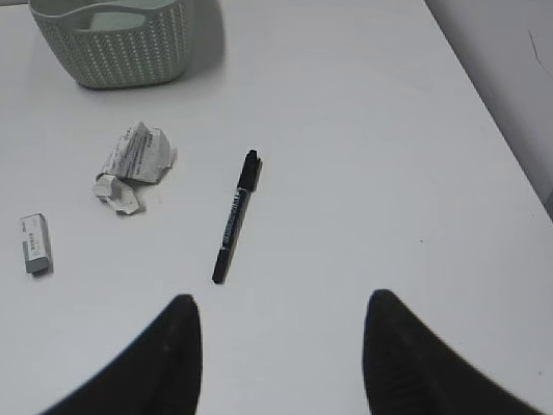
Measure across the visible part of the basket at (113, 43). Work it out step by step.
Actual size ≈ 13.1 cm
Opposite edges: (48, 42), (191, 42)
Size in the image = 191 − 48 = 143 px
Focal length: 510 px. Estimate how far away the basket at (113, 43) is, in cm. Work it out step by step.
Depth = focal length × actual size / size in the image = 510 × 13.1 / 143 = 46.7 cm
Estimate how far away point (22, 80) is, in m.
0.535
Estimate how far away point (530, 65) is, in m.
0.475
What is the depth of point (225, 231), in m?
0.411
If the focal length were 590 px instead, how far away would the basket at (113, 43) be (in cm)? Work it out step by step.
Depth = focal length × actual size / size in the image = 590 × 13.1 / 143 = 54.0 cm
